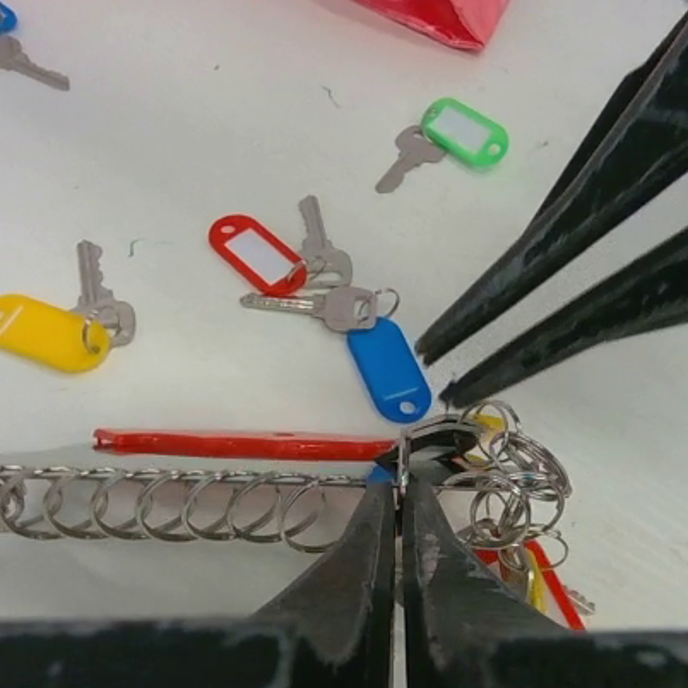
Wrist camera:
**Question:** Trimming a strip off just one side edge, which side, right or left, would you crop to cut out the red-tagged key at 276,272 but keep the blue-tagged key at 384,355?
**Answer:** left

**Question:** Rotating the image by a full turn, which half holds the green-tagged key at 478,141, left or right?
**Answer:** right

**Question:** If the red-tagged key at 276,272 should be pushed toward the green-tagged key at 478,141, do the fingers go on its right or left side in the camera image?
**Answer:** left

